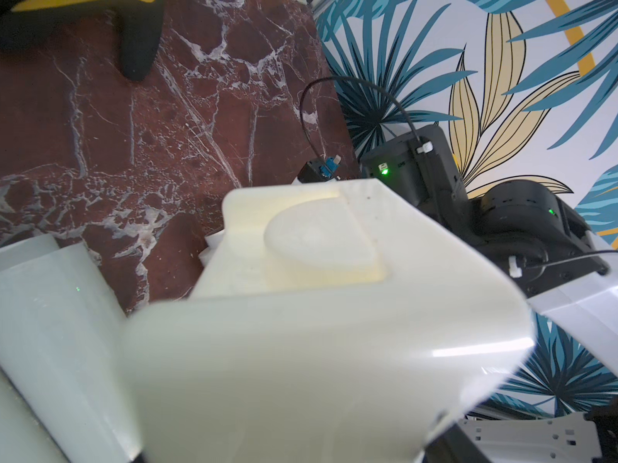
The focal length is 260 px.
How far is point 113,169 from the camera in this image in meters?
0.25

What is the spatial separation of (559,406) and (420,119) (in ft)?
2.27

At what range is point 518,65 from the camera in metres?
0.42

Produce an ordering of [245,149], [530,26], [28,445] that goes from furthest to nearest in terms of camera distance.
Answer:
[530,26]
[245,149]
[28,445]

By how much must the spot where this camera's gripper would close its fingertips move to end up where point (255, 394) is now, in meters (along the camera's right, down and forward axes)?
(-0.009, -0.024, -0.050)

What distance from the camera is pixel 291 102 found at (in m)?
0.45

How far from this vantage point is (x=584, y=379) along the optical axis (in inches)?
21.60

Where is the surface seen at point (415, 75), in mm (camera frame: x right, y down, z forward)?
(212, -292, 516)

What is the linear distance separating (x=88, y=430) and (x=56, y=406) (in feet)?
0.09

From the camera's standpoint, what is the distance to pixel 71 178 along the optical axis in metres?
0.23

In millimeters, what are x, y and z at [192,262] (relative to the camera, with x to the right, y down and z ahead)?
(-132, 32, 292)

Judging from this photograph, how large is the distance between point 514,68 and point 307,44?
0.36 meters

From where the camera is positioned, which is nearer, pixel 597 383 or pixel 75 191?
pixel 75 191

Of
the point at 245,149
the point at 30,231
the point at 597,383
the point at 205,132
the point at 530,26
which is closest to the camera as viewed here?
the point at 30,231

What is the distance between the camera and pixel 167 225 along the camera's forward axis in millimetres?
278

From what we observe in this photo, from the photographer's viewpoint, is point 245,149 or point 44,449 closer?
point 44,449

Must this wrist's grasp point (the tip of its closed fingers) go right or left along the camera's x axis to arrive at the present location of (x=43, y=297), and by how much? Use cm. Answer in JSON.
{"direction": "left", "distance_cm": 16.8}

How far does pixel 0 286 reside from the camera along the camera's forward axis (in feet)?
0.50

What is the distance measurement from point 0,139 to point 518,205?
15.62 inches

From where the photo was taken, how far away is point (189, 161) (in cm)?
30.4

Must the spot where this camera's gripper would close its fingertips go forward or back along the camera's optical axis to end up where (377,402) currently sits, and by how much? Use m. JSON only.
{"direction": "back", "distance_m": 0.048}

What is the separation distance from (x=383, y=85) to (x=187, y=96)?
0.42 metres

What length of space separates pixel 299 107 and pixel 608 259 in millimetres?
425

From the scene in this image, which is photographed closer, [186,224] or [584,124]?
[186,224]

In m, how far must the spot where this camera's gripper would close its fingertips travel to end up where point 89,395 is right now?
0.18

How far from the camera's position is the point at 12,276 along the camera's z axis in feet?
0.51

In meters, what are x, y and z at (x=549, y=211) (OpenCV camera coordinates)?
(0.178, -0.014, 0.192)
